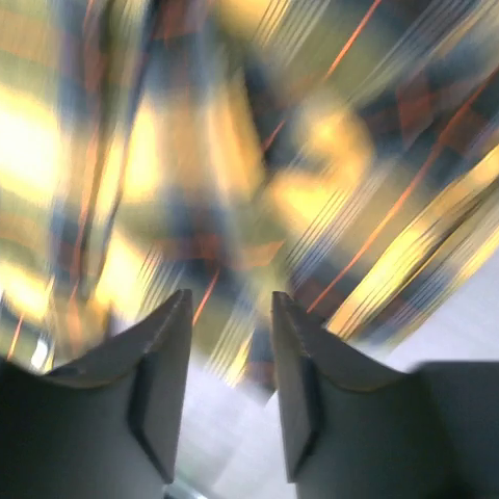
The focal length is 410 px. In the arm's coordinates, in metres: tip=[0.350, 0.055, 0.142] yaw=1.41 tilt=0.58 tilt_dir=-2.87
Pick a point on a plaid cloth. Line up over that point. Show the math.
Plaid cloth: pixel (124, 153)
Spot straight below the gripper: (281, 218)
Gap right in the image ≈ -0.097 m
Gap up in the image ≈ 0.037 m
Image right, in the arm's axes = (cos(yaw), sin(yaw)) = (cos(1.41), sin(1.41)) = (0.160, 0.987)
Image up, in the arm's axes = (-sin(yaw), cos(yaw)) = (-0.987, 0.160)
Move = gap right × image right + gap up × image up = -0.097 × (0.160, 0.987) + 0.037 × (-0.987, 0.160) = (-0.052, -0.090) m
Target = tip + move = (0.350, 0.055) + (-0.052, -0.090) = (0.298, -0.035) m
Distance to move = √((-0.052)² + (-0.090)²) = 0.104 m
Lined up before moving (within 0.02 m)? 0.104 ≥ 0.02, so no
